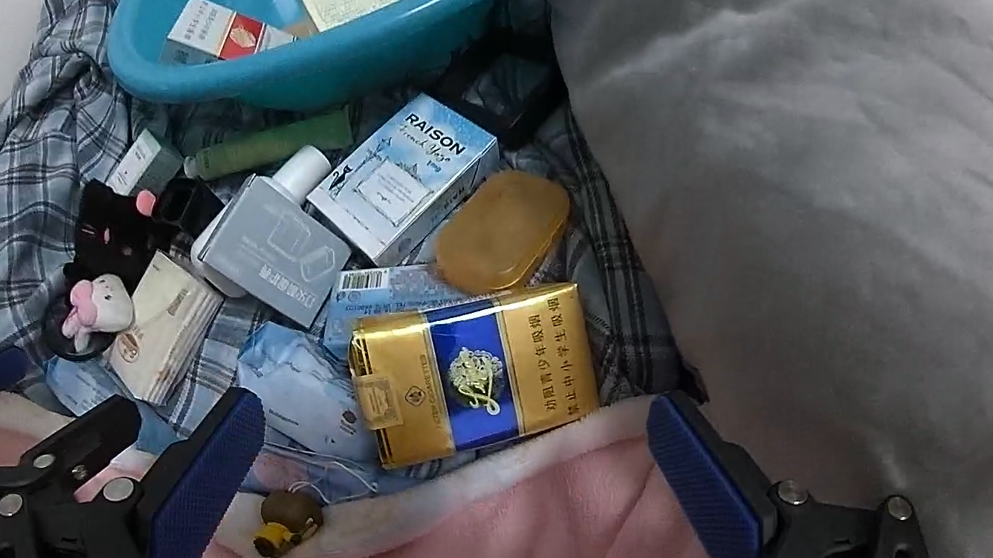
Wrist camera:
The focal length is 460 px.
the gold-and-blue cigarette pack tip-to-tip length ... 8.6 centimetres
the red-and-white box at (208,30) → the gold-and-blue cigarette pack at (497,369) length ... 24.9 centimetres
camera depth of the gold-and-blue cigarette pack ... 15.8 centimetres
